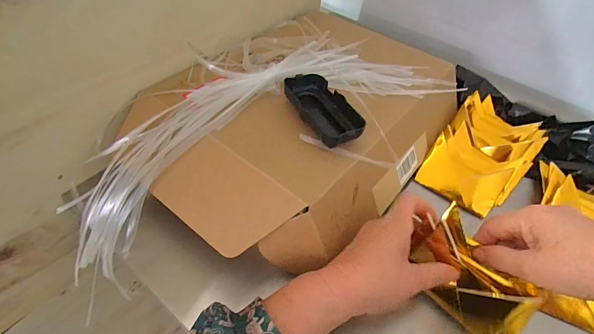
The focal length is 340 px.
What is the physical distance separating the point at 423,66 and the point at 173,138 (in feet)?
1.158

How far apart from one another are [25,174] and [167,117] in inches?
6.35

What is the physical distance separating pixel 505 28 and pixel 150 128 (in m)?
0.549

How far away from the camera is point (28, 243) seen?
15.90 inches

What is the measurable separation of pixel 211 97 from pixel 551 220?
0.339m

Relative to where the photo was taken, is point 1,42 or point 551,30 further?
point 551,30

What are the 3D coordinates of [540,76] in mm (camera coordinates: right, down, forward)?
(389, -145, 539)

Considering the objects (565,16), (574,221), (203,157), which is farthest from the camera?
(565,16)

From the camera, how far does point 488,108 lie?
0.524 metres

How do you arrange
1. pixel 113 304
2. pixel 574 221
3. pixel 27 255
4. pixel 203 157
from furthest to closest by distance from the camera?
pixel 113 304 > pixel 27 255 > pixel 203 157 > pixel 574 221

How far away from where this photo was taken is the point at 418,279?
0.928 feet

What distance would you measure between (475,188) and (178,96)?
15.19 inches

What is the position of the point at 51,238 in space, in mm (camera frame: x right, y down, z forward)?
(-312, 91, 429)

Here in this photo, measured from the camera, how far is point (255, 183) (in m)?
0.325

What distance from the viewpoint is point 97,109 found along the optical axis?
38.6 cm

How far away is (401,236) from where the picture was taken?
0.997ft

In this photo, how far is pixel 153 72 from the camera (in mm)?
404

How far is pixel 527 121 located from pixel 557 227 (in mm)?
290

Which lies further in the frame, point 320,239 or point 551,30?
point 551,30

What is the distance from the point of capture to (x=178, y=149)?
35.0 centimetres

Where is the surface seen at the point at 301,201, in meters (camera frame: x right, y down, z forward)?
(0.004, 0.032, 0.310)

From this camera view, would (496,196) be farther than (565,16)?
No

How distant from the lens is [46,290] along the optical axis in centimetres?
46.3
